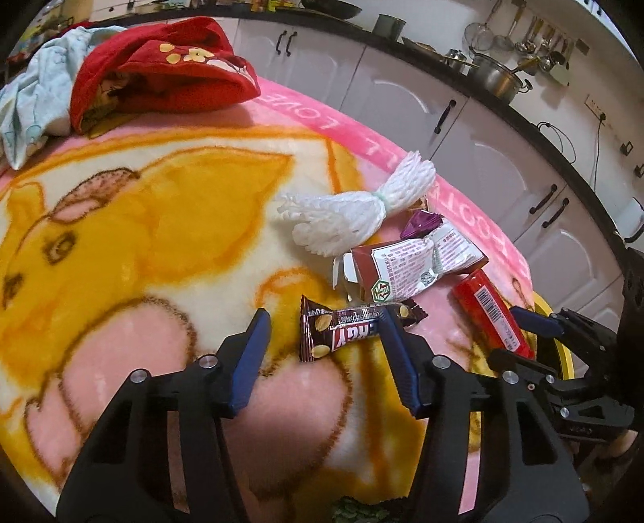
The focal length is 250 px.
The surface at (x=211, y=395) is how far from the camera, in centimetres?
6.4
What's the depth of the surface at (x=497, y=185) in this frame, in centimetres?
59.0
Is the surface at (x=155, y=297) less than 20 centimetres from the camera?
Yep.
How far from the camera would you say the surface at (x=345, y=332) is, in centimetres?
11.8
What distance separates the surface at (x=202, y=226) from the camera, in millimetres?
140
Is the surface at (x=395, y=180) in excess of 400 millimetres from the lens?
Nope.
